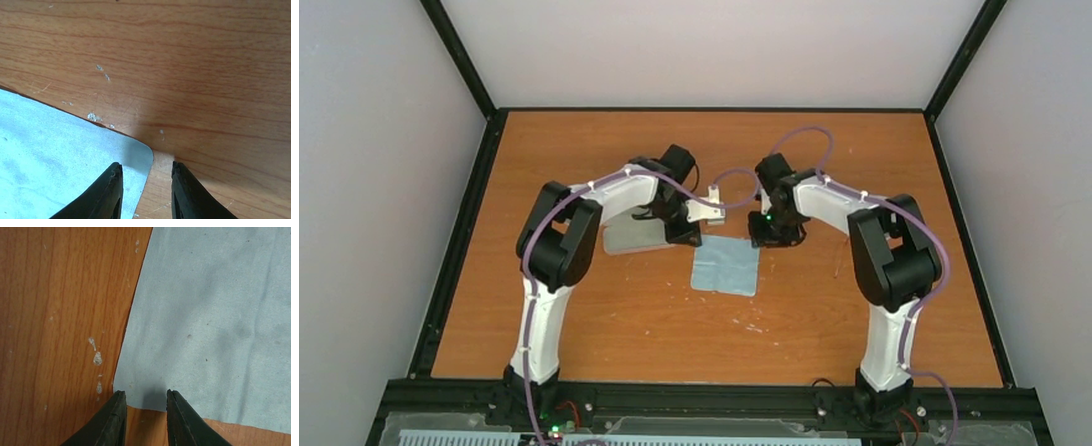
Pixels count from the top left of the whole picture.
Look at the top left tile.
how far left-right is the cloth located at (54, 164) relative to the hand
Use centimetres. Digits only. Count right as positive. -6.1
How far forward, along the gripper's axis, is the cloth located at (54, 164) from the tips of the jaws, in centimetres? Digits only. 1.6
